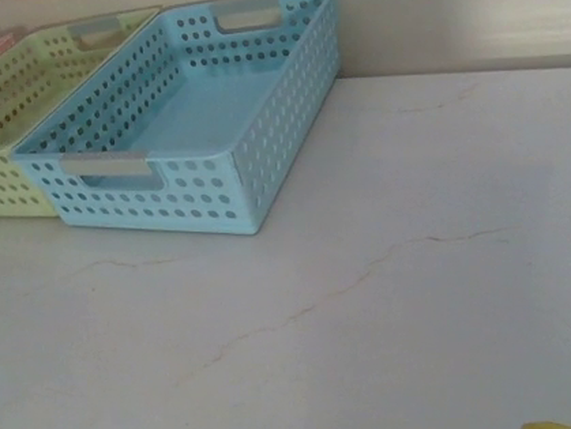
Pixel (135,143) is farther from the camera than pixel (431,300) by 238 mm.
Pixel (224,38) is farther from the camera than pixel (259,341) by 277 mm.
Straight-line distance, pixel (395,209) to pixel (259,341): 141 mm.
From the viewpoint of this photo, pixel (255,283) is 362 mm away.
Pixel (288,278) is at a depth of 359 mm.
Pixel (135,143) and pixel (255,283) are 268 mm apart.
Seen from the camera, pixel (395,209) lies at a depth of 390 mm.
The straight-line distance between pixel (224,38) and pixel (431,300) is 402 mm.
